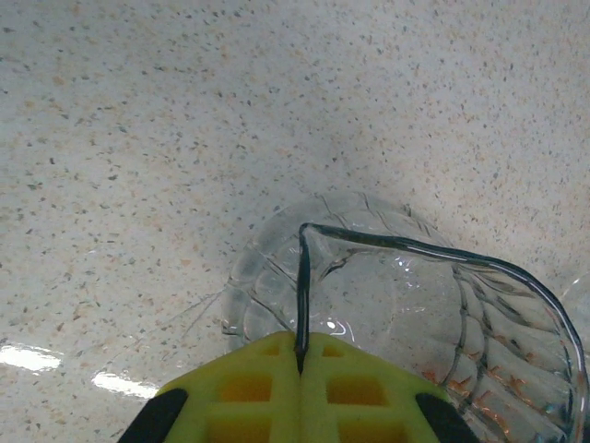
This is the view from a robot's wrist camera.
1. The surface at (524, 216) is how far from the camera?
About 29.0 centimetres from the camera.
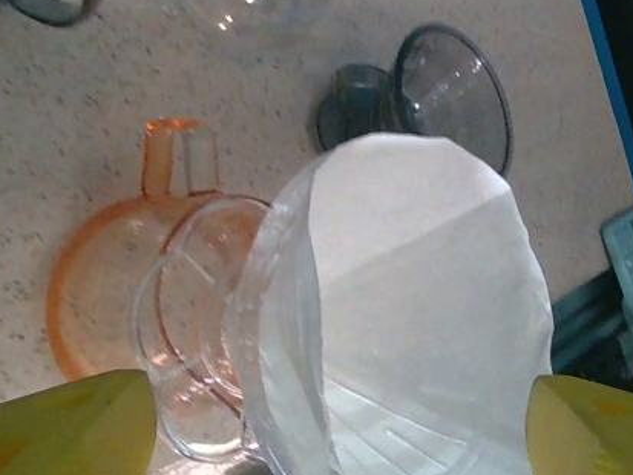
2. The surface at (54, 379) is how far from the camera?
About 26.5 centimetres from the camera.
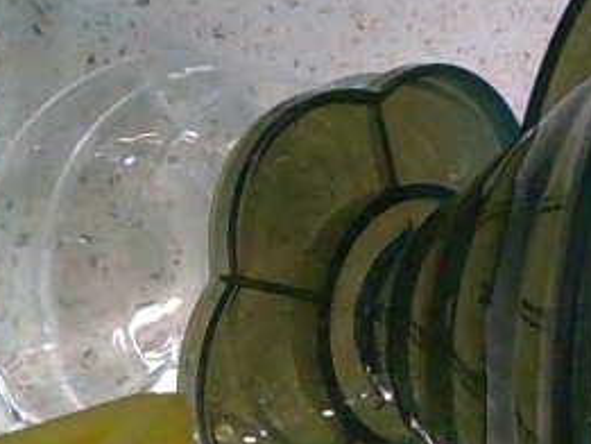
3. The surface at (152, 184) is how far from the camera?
About 24.6 centimetres from the camera.
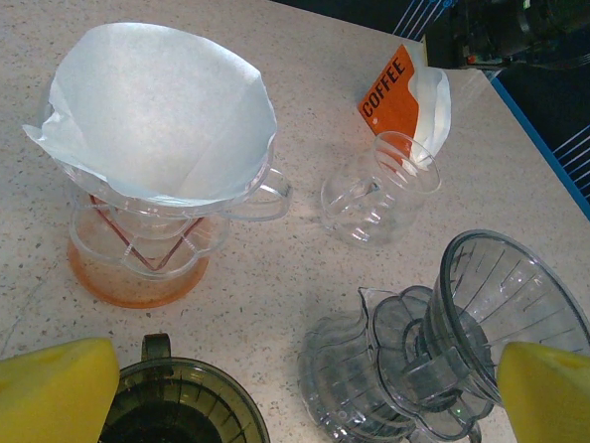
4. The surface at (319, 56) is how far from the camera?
About 59.8 centimetres from the camera.
